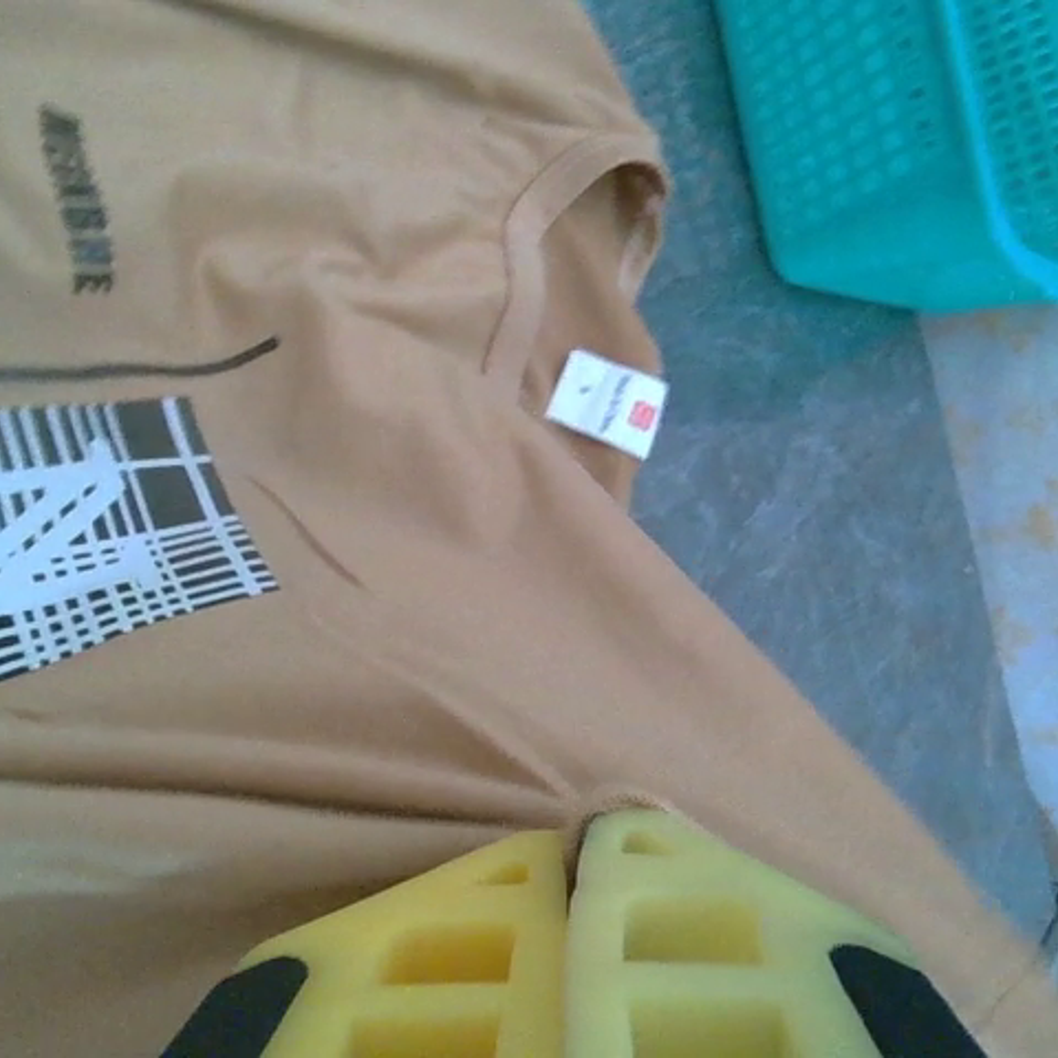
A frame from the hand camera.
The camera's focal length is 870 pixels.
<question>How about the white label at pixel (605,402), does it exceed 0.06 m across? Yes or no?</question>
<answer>no</answer>
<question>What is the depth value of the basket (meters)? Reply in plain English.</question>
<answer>0.317 m, roughly.</answer>
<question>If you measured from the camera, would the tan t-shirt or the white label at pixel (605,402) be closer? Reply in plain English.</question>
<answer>The tan t-shirt, by the look of it.</answer>
